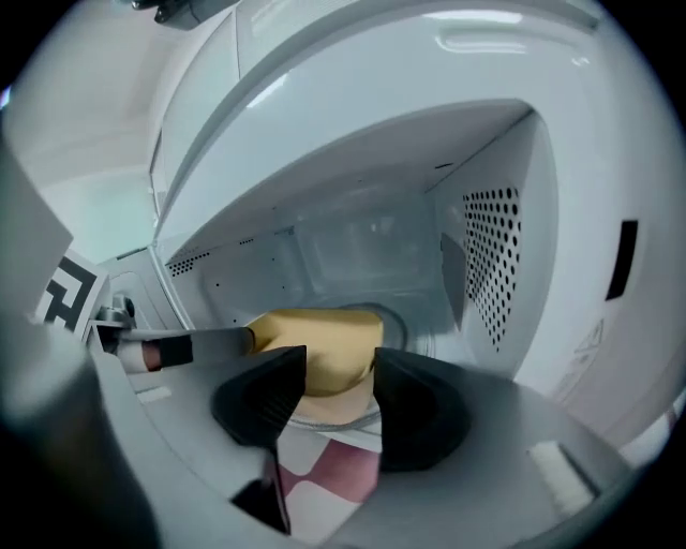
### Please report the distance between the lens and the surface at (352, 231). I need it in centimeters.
31.3 centimeters

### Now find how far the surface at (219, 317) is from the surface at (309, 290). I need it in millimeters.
206 millimeters

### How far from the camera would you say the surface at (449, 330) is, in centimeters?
16.8 centimeters

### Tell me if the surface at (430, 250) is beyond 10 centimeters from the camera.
Yes

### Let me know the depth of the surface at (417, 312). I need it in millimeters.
221 millimeters

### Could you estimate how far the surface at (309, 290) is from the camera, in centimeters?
37.9 centimeters

